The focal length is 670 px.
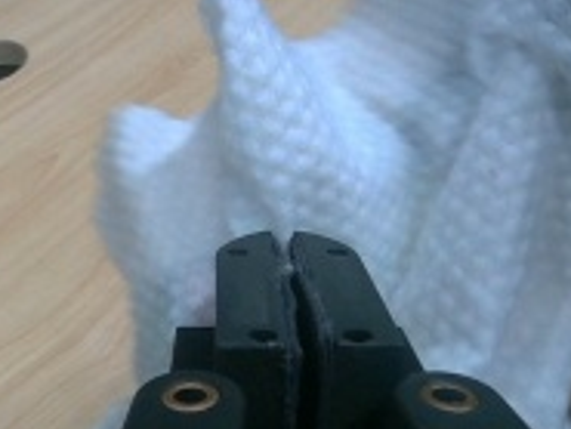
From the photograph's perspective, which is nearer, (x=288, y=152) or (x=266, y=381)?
(x=266, y=381)

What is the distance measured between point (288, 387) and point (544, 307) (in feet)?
0.176

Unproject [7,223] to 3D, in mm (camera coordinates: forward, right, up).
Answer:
(304, -130, -4)

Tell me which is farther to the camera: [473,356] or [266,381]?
[473,356]

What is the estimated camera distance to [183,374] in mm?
72

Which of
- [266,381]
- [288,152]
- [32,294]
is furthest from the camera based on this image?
[32,294]

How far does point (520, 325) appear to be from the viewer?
0.113m

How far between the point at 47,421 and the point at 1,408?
0.019m

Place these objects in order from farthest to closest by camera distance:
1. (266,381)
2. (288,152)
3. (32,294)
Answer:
1. (32,294)
2. (288,152)
3. (266,381)

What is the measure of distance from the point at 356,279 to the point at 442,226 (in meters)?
0.024

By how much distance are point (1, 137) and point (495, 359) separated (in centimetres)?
30.9

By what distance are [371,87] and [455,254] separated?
0.120ft

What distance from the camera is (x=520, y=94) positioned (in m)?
0.107

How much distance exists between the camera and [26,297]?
27.2 cm

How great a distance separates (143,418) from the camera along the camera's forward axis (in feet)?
0.211

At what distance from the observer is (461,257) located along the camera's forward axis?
108 mm

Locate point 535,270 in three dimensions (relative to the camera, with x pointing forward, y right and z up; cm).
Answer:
(11.1, 4.0, -0.9)

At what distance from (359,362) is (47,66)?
0.371 metres

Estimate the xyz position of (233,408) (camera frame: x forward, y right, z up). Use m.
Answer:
(0.067, -0.005, -0.020)

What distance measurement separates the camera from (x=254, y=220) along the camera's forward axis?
0.361 feet

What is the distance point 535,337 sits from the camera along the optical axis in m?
0.112

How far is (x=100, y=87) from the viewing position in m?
0.382
